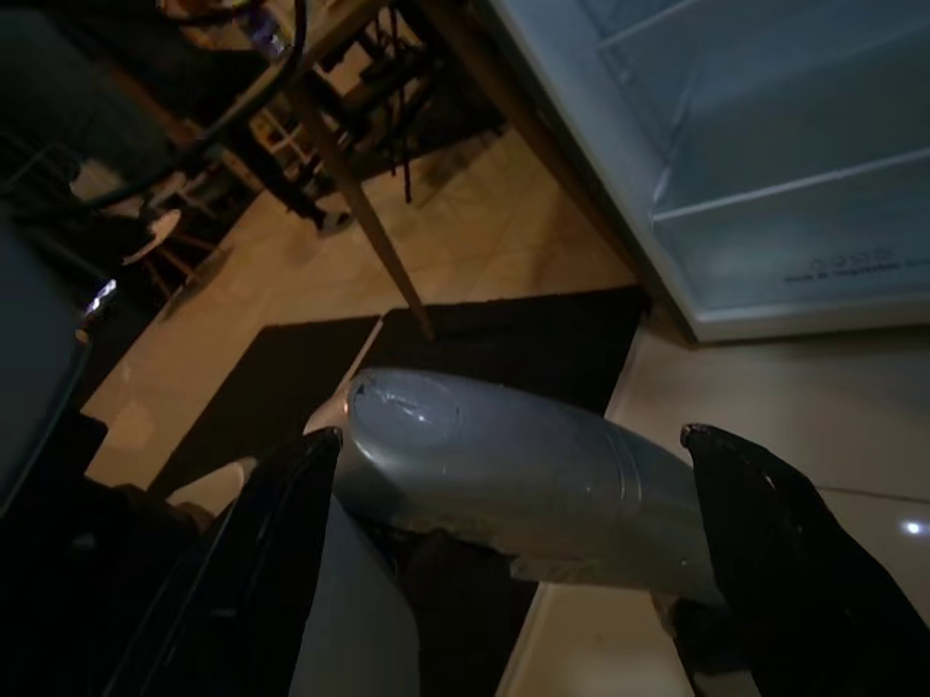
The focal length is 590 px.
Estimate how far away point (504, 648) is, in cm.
85.6
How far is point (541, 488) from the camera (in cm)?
29.4
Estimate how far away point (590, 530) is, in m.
0.315
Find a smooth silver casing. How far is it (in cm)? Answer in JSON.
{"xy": [509, 471], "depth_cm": 28.9}
